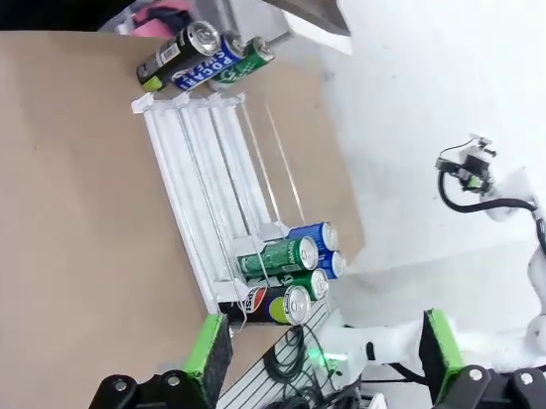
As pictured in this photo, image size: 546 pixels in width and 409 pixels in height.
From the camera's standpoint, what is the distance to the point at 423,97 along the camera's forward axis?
67.51 inches

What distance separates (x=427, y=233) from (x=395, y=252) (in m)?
0.23

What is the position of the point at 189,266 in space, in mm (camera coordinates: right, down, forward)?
(-125, 92, 523)

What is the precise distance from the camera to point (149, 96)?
1.609 feet

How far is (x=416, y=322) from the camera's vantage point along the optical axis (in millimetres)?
927

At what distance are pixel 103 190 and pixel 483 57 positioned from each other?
1807 mm

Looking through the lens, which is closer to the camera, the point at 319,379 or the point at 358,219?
the point at 319,379

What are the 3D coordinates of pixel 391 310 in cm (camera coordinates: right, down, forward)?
(73.5, 65.3, 208.4)

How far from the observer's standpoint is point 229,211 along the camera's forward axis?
610 mm

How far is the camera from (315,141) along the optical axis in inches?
37.36

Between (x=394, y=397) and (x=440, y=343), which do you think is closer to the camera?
(x=440, y=343)

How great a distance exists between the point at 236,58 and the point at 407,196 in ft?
5.22

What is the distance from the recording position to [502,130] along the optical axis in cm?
153.0

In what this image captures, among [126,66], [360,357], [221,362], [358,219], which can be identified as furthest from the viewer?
[358,219]

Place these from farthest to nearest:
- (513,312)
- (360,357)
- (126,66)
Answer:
(513,312) → (360,357) → (126,66)

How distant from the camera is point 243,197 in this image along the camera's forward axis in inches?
25.46

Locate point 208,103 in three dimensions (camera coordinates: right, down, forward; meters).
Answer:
(-0.113, -0.179, 0.616)

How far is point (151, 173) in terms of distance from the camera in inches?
19.78

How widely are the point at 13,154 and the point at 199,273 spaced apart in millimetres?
311

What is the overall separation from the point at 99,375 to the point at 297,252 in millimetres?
319

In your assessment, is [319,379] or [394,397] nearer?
[319,379]

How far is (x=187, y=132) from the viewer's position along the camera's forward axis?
567mm

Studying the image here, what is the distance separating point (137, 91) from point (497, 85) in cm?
170.7
